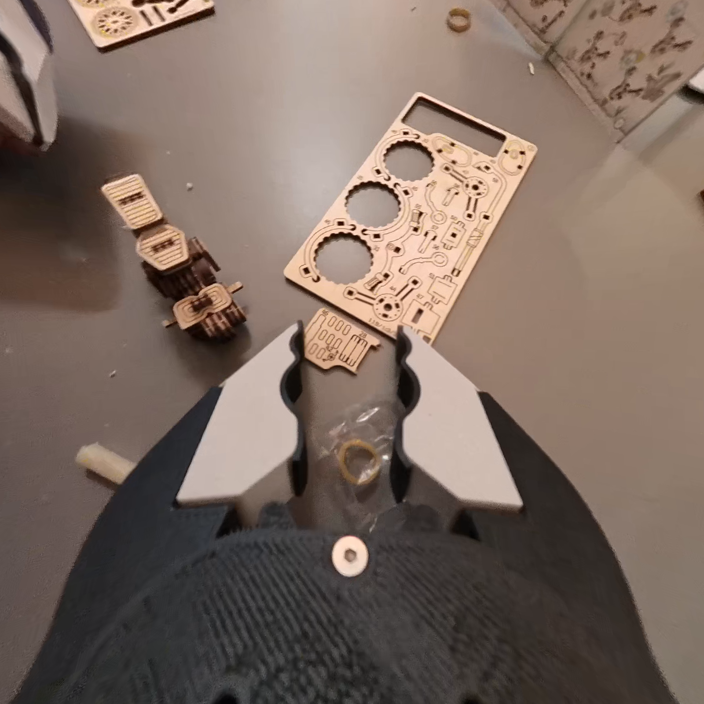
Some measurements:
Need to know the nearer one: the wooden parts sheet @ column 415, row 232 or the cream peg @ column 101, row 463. Out of the wooden parts sheet @ column 415, row 232 and the cream peg @ column 101, row 463, closest to the camera is the cream peg.
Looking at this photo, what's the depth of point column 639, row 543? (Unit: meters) From the lens, point column 639, row 543 is about 0.135 meters away.
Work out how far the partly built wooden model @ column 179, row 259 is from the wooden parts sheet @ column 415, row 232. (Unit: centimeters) The real-world distance between the partly built wooden model @ column 179, row 259 and the wooden parts sheet @ column 415, row 232 is approximately 12.5 centimeters.
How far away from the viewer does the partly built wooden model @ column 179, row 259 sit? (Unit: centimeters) The partly built wooden model @ column 179, row 259 is at a depth of 12.3 centimeters.
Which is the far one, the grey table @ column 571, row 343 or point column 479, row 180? Of the grey table @ column 571, row 343 and point column 479, row 180, the one farther from the camera is point column 479, row 180.
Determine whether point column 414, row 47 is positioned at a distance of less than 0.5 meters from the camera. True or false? true
